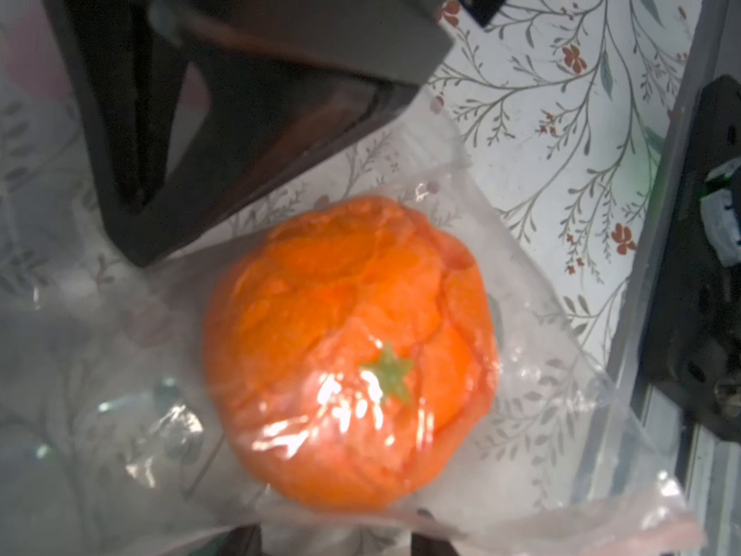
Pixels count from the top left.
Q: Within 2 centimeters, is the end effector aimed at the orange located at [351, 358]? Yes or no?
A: no
